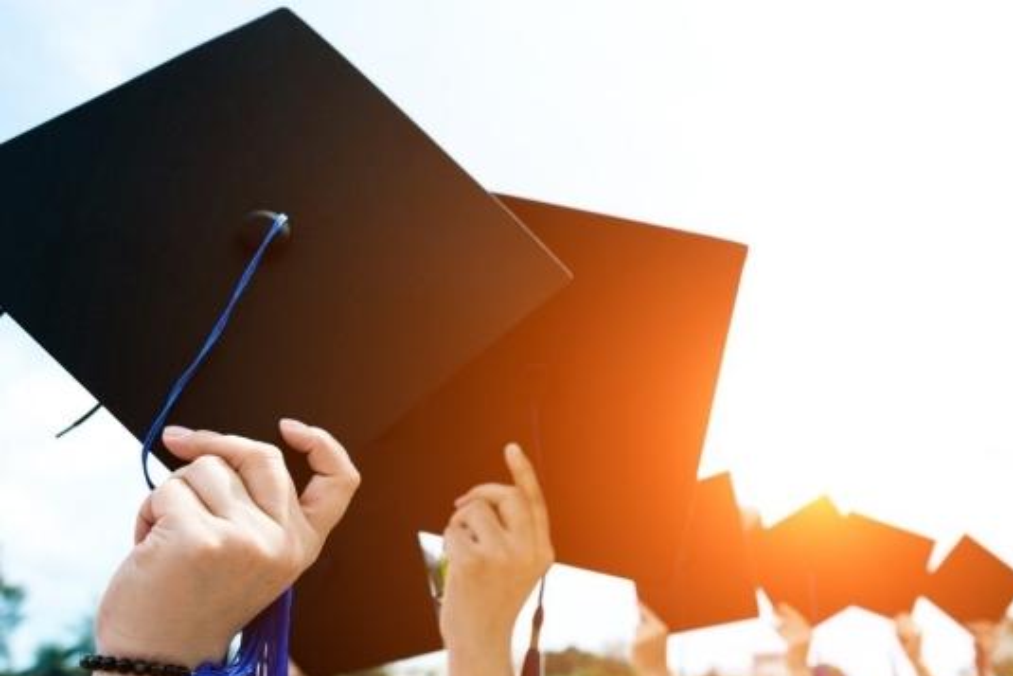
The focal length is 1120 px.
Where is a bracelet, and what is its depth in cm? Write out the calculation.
Position in the image: (137, 667)
Opposite edges: (82, 661), (192, 675)
Apparent size = √((192 - 82)² + (675 - 661)²) = 111 px
Real size ≈ 5.0 cm
Distance = focal length × real size / apparent size = 1120 × 5.0 / 111 = 50.5 cm
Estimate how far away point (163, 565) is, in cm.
51.3
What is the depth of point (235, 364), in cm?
75.6
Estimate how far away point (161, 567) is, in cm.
51.3
